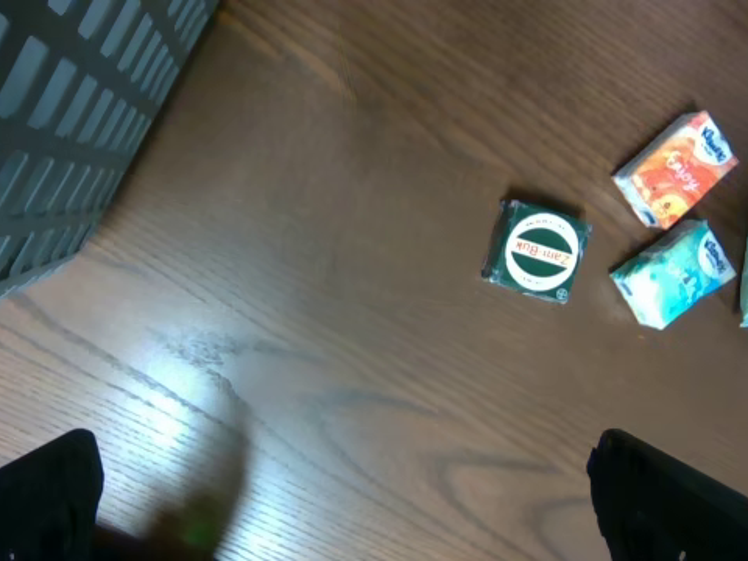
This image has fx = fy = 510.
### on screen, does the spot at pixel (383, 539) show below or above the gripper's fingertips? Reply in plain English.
In the photo, the spot at pixel (383, 539) is below the gripper's fingertips.

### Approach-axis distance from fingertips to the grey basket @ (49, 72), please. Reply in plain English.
Roughly 4.4 in.

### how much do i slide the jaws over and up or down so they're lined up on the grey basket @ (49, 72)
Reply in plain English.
About 3.8 in to the left and 2.4 in up.

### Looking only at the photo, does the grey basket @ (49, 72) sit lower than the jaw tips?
No.

